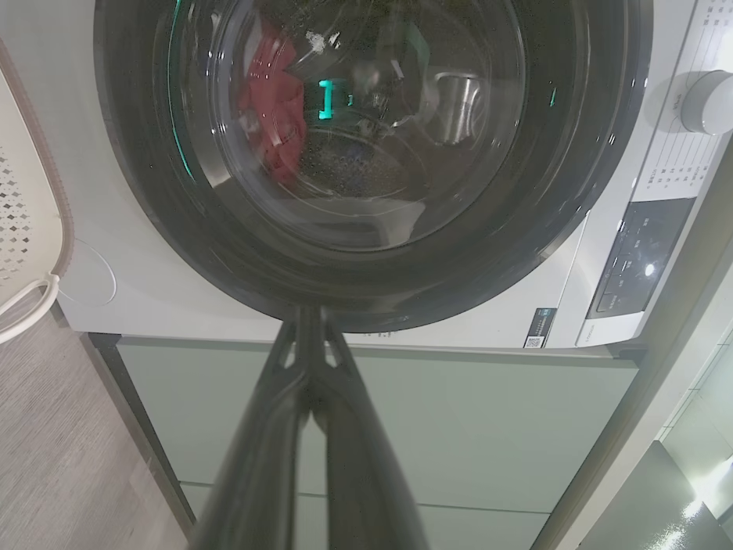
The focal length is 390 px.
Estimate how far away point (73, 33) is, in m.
0.381
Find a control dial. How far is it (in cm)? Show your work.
Pixel: (712, 101)
Opposite edges: (710, 134), (721, 70)
Apparent span = √((721 - 710)² + (134 - 70)²) = 65 px
Physical span ≈ 5.8 cm
Distance = focal length · physical span / apparent span = 390 · 5.8 / 65 = 34.8 cm
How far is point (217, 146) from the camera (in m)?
0.445
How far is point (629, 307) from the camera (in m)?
0.494
